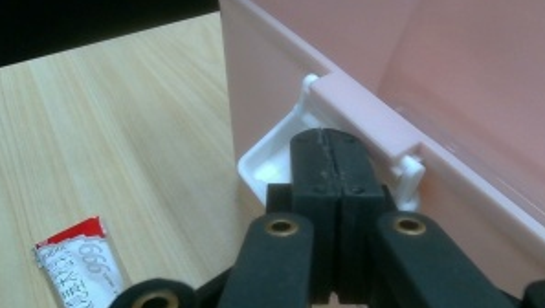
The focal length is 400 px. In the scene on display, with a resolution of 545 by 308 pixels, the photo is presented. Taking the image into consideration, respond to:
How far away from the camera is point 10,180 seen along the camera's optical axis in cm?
24.4

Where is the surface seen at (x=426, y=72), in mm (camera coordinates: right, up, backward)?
(106, 56, -269)

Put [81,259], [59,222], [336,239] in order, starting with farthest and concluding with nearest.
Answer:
[59,222] → [81,259] → [336,239]

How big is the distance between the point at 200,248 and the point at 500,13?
0.210m

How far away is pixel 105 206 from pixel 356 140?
186mm

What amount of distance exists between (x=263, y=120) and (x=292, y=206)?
94 millimetres

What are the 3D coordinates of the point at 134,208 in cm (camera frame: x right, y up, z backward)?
(-7.8, -3.1, -23.1)

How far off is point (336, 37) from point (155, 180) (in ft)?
0.453

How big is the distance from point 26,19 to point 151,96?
24.9 cm

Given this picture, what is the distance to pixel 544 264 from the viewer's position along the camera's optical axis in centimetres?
6.5

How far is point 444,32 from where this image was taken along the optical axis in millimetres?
247

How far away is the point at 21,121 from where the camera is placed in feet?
0.914

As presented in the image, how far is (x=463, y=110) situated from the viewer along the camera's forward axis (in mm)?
262

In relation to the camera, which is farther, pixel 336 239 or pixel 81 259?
pixel 81 259

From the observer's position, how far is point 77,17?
1.511ft

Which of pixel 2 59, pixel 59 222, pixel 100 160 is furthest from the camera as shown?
pixel 2 59

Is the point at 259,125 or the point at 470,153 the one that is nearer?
the point at 259,125

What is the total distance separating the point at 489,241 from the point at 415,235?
0.062ft

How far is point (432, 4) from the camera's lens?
24.3 centimetres

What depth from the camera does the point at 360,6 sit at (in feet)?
0.732

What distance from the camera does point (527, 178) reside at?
0.240 meters

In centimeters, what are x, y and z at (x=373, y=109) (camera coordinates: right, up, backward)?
(2.3, 1.0, -9.1)

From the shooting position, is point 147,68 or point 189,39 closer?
point 147,68
